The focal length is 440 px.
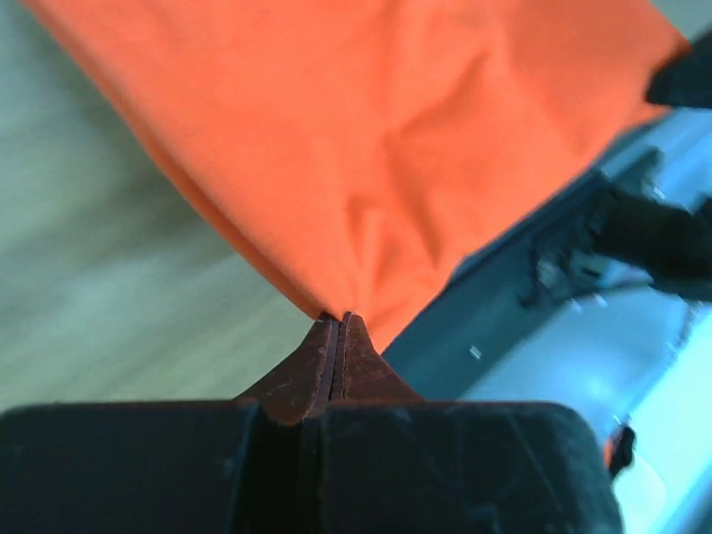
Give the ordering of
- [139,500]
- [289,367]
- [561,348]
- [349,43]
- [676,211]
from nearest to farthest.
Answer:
[139,500] → [289,367] → [349,43] → [676,211] → [561,348]

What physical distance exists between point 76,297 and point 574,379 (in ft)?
1.833

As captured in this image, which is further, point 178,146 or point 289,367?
point 178,146

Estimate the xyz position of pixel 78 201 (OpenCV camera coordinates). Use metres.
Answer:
(-0.106, -0.027, 0.163)

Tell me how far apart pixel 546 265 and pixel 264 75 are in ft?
1.014

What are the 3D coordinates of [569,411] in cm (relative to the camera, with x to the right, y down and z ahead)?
(1.6, 1.1, 3.4)

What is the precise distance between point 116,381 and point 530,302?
33.9cm

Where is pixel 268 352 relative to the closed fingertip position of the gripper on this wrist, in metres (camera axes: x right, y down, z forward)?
(-0.045, 0.028, 0.097)

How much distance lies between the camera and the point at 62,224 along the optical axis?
16.3 cm

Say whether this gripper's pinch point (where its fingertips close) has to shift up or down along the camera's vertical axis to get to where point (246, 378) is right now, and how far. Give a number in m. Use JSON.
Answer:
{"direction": "down", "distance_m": 0.043}

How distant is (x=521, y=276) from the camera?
0.378 m

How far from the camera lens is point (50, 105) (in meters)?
0.148

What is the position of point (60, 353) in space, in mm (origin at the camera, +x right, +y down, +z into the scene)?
(-125, 33, 180)

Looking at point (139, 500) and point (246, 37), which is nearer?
point (139, 500)

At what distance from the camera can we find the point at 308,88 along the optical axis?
18.2cm

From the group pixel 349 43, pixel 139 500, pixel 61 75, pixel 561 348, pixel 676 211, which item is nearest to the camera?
pixel 139 500

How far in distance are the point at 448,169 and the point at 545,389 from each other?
15.65 inches

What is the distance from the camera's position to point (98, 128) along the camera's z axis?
0.158 m

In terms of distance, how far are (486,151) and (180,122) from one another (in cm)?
13.6

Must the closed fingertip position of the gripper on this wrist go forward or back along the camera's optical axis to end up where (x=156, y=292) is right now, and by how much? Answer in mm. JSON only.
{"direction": "forward", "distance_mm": 45}

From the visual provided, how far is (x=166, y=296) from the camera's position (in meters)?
0.198

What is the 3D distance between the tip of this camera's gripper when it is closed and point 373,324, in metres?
0.015

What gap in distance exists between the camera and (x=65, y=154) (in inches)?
6.10

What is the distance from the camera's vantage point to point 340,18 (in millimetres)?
182

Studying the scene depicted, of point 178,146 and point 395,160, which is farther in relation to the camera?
point 395,160

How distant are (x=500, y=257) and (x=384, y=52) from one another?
205 millimetres

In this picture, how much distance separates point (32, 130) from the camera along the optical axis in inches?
5.80
